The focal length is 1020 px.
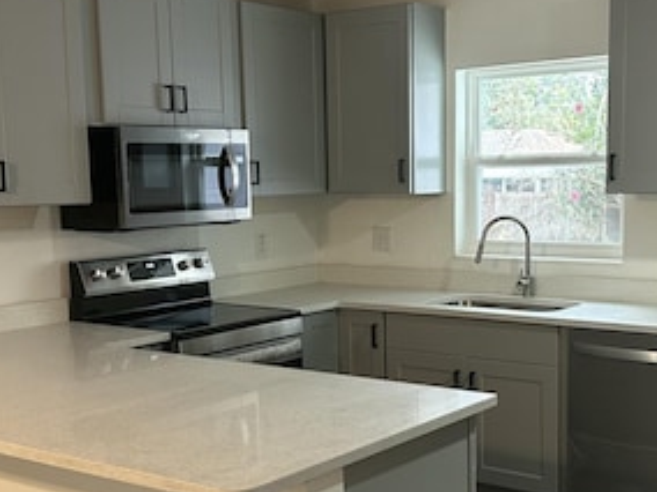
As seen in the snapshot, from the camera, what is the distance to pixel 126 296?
4393 millimetres

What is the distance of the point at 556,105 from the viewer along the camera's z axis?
4716mm

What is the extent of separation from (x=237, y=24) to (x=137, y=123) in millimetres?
764

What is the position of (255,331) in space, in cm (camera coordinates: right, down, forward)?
(-29, 35, 417)

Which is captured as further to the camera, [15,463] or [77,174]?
[77,174]

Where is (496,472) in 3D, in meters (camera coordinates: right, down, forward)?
(0.70, 0.94, 4.18)

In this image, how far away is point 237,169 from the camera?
4452 mm

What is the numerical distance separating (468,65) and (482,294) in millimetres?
1090

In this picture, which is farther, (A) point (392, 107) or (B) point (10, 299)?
(A) point (392, 107)

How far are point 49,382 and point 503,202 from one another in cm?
263

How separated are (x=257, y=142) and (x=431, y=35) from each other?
0.97 meters

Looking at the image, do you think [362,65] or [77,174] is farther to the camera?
[362,65]

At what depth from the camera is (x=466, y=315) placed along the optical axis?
418cm

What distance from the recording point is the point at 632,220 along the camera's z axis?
4.40 meters

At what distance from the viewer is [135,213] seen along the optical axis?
4026 millimetres

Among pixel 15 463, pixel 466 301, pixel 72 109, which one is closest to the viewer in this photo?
pixel 15 463

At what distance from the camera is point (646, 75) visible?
3.97 m

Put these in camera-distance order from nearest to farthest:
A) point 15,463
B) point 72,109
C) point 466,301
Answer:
point 15,463 < point 72,109 < point 466,301

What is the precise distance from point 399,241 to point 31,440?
3116mm

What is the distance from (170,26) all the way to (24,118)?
2.64 ft

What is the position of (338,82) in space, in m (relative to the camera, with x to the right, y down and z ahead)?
(0.05, -0.79, 5.00)

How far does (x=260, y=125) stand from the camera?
15.4ft

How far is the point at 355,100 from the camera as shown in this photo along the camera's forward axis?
4.97 m
